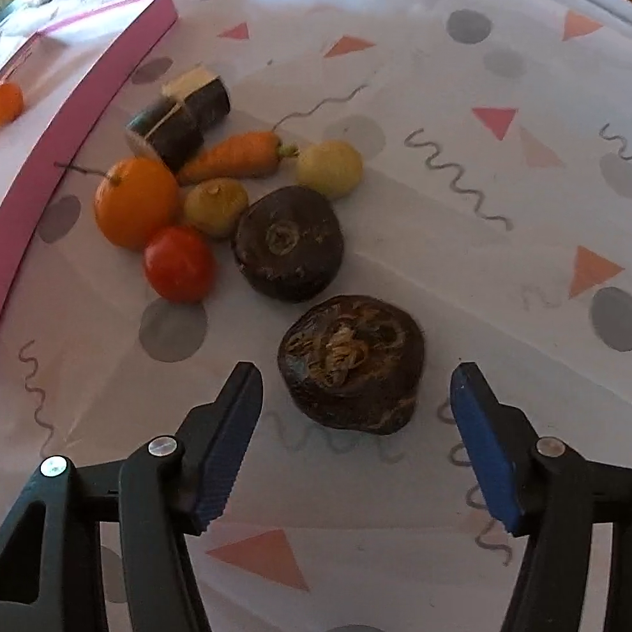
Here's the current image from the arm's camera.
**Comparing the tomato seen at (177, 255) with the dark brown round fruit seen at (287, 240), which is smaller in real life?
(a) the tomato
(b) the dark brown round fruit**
(a) the tomato

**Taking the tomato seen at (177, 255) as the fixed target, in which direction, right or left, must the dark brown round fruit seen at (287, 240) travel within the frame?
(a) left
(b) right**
(a) left

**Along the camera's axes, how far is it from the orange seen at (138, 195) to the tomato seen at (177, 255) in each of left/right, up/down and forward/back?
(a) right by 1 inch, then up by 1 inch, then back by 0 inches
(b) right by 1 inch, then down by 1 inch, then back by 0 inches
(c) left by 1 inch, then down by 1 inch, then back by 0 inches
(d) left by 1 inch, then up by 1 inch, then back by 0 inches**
(b) right by 1 inch, then down by 1 inch, then back by 0 inches

